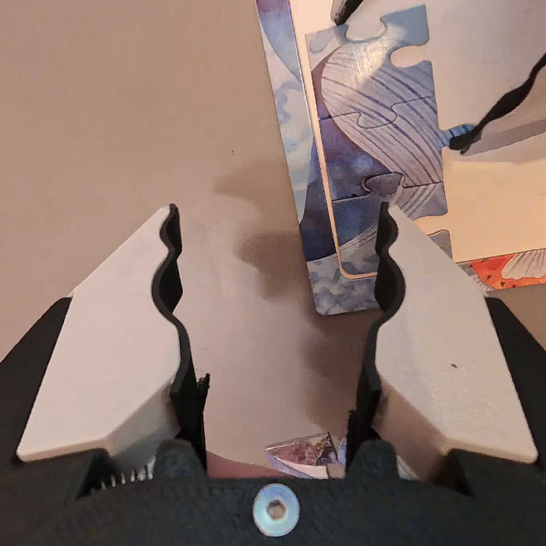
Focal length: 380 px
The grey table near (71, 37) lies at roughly 16.2 cm from the camera.
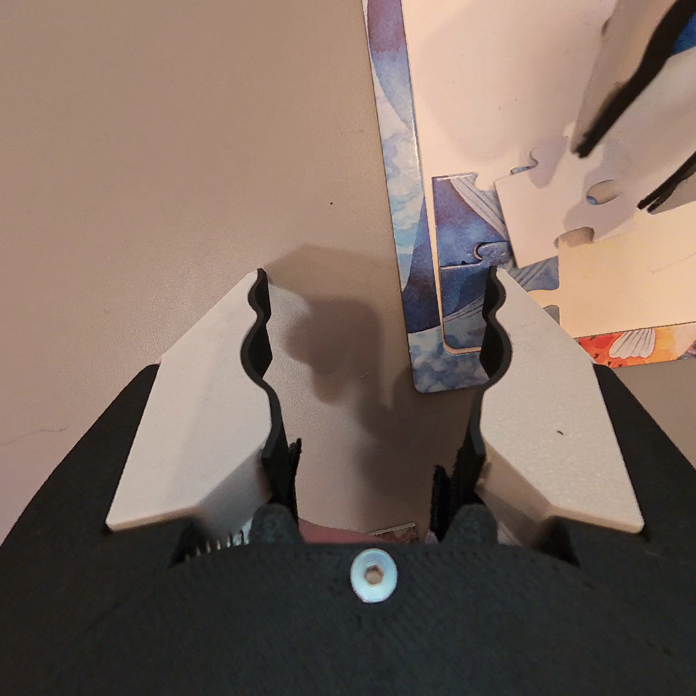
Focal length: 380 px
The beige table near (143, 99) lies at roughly 14.0 cm from the camera.
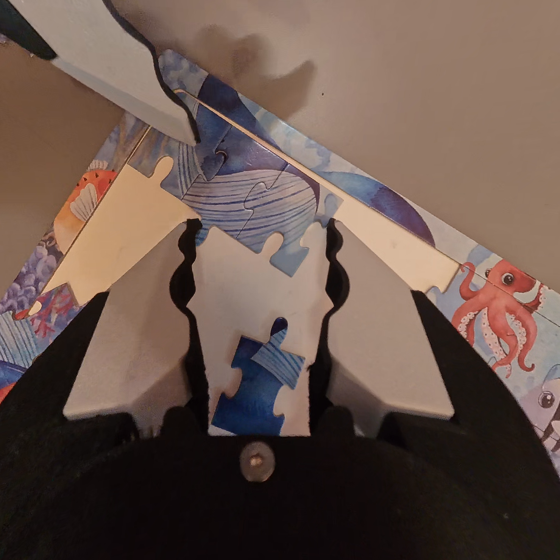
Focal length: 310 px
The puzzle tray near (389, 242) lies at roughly 15.6 cm from the camera.
